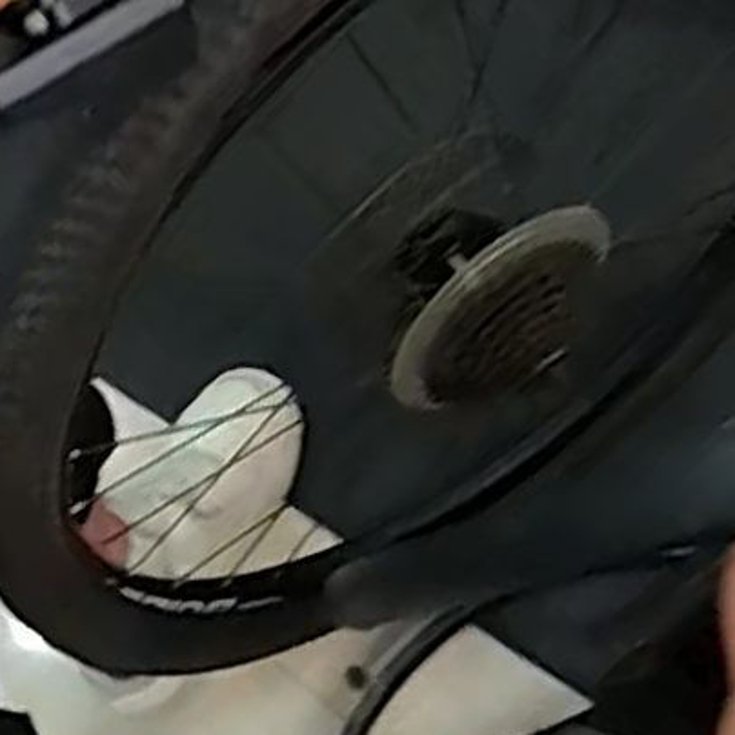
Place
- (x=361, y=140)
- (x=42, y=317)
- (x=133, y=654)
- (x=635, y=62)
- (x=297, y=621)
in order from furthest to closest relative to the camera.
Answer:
1. (x=361, y=140)
2. (x=297, y=621)
3. (x=133, y=654)
4. (x=635, y=62)
5. (x=42, y=317)

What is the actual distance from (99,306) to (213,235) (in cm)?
49.2

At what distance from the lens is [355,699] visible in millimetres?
967

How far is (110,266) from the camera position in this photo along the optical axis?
0.497 metres

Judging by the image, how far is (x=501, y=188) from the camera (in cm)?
72.8

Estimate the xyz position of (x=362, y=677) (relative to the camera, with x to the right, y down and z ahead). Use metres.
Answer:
(-0.004, 0.241, 0.970)

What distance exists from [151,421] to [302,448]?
0.123 m

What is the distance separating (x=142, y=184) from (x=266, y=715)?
595 mm

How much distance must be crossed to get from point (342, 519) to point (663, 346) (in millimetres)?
281

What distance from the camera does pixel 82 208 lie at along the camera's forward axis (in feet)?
1.554

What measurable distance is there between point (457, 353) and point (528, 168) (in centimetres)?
11.5

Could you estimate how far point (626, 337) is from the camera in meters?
0.951

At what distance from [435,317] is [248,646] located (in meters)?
0.297

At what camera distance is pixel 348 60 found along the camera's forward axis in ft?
3.082

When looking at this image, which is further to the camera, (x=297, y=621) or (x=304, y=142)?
(x=304, y=142)

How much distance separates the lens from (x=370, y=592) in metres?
0.965

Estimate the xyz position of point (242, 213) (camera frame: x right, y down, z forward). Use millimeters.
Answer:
(-99, -121, 988)

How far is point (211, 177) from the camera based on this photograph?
0.974 metres

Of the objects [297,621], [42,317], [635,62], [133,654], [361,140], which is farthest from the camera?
[361,140]

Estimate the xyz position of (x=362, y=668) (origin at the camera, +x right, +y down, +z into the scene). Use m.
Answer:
(-0.004, 0.235, 0.971)

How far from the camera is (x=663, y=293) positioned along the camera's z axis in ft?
3.072

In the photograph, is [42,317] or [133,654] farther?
[133,654]

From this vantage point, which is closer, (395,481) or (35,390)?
(35,390)
